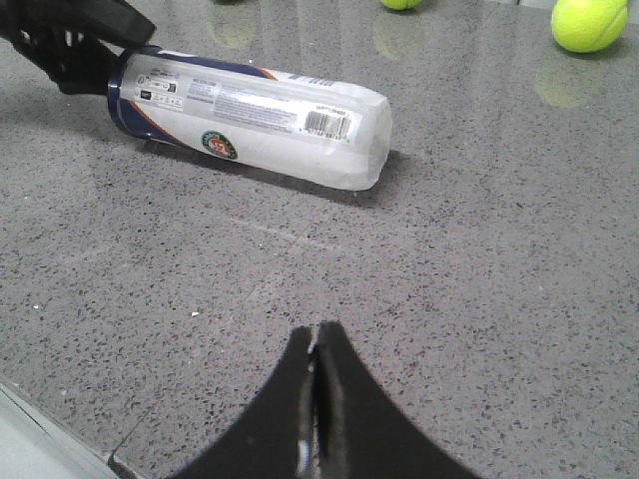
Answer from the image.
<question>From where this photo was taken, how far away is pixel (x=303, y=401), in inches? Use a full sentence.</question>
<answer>In this image, the depth of pixel (x=303, y=401) is roughly 3.2 inches.</answer>
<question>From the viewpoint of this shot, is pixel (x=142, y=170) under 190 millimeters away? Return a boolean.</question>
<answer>false</answer>
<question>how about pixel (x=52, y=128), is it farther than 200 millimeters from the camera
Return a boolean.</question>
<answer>true</answer>
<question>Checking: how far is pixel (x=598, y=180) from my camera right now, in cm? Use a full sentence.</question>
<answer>Pixel (x=598, y=180) lies at roughly 36.8 centimeters from the camera.</answer>
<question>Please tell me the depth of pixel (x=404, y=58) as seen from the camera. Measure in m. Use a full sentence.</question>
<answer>The range from the camera to pixel (x=404, y=58) is 0.516 meters.</answer>
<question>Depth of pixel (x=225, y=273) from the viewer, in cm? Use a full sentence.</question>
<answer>From the viewpoint of this photo, pixel (x=225, y=273) is 32.0 centimeters away.</answer>
